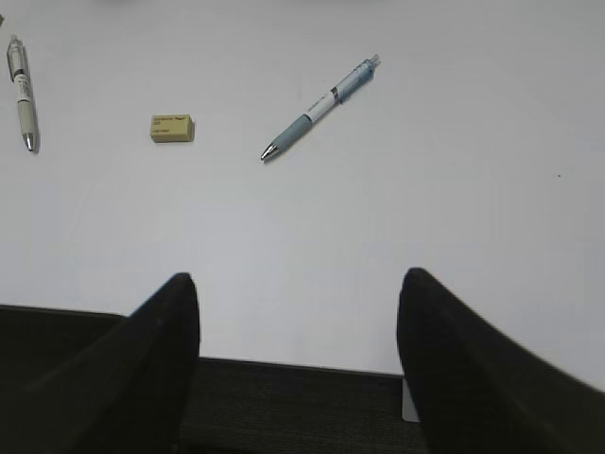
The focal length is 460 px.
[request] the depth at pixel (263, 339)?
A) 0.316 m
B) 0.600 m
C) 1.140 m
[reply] A) 0.316 m
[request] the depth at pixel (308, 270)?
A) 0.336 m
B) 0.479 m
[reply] A) 0.336 m
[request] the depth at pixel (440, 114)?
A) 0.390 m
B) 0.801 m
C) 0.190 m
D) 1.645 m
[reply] A) 0.390 m
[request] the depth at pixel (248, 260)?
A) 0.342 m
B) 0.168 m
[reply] A) 0.342 m
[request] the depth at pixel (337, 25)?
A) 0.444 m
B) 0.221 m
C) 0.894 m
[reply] A) 0.444 m
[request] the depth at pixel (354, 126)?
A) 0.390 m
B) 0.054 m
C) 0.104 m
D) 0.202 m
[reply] A) 0.390 m
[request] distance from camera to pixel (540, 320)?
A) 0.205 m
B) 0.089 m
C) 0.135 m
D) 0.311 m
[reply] D) 0.311 m
